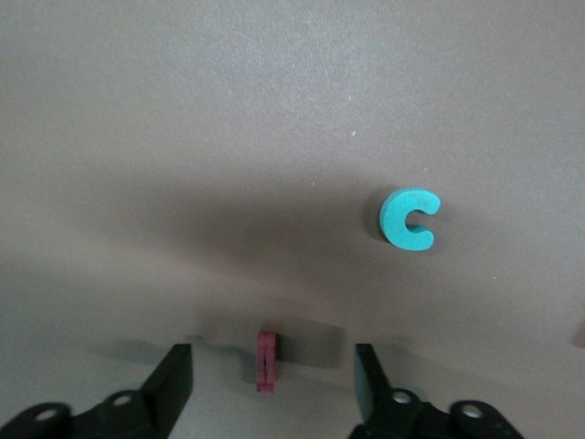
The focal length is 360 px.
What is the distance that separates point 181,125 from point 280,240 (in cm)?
6.0

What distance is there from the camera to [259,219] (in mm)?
147

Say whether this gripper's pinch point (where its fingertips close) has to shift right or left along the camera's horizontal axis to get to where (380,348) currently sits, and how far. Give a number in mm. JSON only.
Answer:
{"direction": "right", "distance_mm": 49}

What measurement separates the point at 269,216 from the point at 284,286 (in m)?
0.03

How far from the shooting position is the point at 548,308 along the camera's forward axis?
0.15m

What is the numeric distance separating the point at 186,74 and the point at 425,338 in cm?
15.0

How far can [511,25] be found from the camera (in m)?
0.13

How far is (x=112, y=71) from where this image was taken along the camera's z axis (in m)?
0.14

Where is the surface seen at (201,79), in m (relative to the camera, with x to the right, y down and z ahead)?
(-0.036, -0.055, 0.135)

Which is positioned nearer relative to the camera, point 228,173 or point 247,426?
point 228,173

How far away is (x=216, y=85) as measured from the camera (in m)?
0.14

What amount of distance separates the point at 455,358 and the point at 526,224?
67mm

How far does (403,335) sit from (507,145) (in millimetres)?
90

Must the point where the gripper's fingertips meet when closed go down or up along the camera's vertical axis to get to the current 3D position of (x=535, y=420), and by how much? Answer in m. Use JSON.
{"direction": "down", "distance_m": 0.031}

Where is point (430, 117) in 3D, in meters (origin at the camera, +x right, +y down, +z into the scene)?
(0.053, -0.041, 0.138)

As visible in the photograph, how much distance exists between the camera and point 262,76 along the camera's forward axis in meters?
0.14

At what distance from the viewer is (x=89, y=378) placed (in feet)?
0.54

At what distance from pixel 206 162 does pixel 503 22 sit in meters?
0.12

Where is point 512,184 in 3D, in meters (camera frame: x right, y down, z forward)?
(0.088, -0.016, 0.143)

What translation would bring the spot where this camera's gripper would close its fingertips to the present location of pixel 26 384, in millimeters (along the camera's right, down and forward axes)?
(-116, 13, 1)

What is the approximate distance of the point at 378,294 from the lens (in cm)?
15.4

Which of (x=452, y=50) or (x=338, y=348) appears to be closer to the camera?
(x=452, y=50)

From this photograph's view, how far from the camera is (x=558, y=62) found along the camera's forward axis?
0.13 metres

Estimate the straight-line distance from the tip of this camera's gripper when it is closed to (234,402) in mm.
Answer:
29
